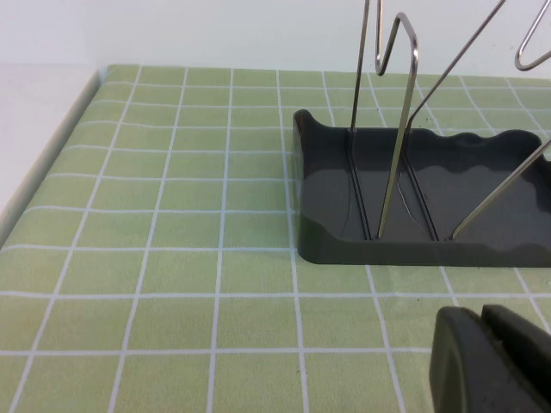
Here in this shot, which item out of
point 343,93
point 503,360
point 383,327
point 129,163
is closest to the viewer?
point 503,360

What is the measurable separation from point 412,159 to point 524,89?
0.215 m

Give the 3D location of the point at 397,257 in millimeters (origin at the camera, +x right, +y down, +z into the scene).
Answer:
(81, 29, 337)

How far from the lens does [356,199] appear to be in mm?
404

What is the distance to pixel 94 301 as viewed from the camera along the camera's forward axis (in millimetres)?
313

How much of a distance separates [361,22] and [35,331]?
430 mm

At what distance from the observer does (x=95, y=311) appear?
0.307m

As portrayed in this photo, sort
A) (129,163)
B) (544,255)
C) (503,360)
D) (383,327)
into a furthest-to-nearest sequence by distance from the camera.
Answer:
(129,163), (544,255), (383,327), (503,360)

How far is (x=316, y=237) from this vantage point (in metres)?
0.328

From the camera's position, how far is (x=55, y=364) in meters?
0.279

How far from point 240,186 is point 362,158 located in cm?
11.2

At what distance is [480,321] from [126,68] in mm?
534

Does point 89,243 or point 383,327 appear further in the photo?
point 89,243

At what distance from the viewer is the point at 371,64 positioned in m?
0.581

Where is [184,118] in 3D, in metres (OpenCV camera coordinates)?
(-0.082, -0.090, 0.490)

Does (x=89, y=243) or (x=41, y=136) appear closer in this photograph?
(x=89, y=243)

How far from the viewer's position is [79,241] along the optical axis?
0.353m

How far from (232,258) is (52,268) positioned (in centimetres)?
11.4

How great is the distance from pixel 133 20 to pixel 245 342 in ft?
1.287

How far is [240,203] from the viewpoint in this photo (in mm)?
393

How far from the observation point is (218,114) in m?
0.498

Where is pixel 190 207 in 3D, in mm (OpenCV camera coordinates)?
(-61, -4, 386)

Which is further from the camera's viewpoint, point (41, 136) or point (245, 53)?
point (245, 53)
